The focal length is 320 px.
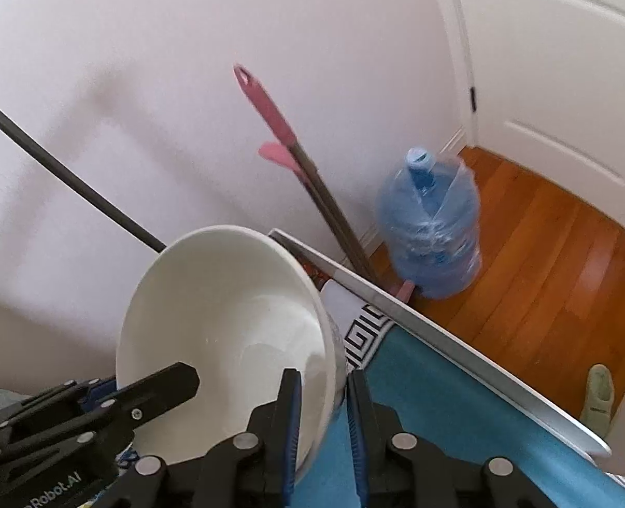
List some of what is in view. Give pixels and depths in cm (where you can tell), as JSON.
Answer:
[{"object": "bowl", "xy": [227, 340], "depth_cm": 15.2}, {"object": "blue cloth", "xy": [544, 473], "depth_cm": 9.8}, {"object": "blue water jug", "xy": [429, 242]}]

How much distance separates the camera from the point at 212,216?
60.6cm

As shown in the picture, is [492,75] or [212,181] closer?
[212,181]

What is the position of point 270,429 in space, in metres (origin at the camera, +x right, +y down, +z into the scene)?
(-0.012, 0.047, 0.076)

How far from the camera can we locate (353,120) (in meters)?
0.71

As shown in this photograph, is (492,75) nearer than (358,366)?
No

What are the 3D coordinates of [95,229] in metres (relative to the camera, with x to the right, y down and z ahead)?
(-0.370, -0.054, 0.452)

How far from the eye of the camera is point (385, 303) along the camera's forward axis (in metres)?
0.17

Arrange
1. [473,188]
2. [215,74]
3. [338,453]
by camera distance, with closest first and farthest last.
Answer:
[338,453]
[215,74]
[473,188]

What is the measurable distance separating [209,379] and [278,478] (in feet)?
0.33

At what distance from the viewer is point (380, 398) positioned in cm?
16.0

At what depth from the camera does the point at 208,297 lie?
14.8cm

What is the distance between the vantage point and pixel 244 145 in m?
0.57

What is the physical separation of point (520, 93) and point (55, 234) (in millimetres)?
1180

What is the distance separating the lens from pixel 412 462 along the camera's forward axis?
0.06 meters

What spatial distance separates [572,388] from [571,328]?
0.17m

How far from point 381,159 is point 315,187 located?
1.658 ft

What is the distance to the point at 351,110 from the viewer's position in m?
0.69
